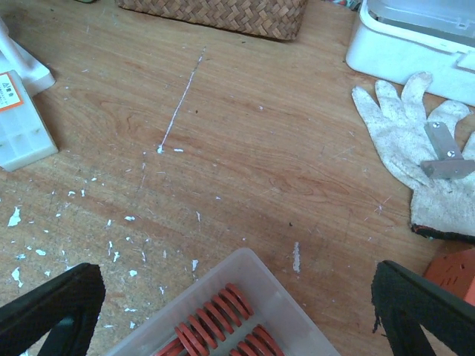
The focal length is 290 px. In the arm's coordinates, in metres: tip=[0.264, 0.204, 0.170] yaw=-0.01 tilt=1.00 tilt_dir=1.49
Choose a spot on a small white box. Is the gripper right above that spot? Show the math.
Small white box: pixel (24, 137)
Going straight down, the gripper lands at: (222, 312)
Error right in the image ≈ -0.194 m
Error up in the image ≈ 0.149 m
Image right, in the arm's axes = (cos(yaw), sin(yaw)) = (cos(-0.01), sin(-0.01)) = (1.000, -0.010)
Image up, in the arm's axes = (-sin(yaw), cos(yaw)) = (0.010, 1.000)
Move = error right · image right + error up · image up = -0.194 · (1.000, -0.010) + 0.149 · (0.010, 1.000) = (-0.193, 0.151) m
Goal = tip + move = (0.264, 0.204) + (-0.193, 0.151) = (0.071, 0.355) m
Length of the move = √((-0.193)² + 0.151²) = 0.245 m
Lined up (within 0.02 m)? 0.245 ≥ 0.02, so no
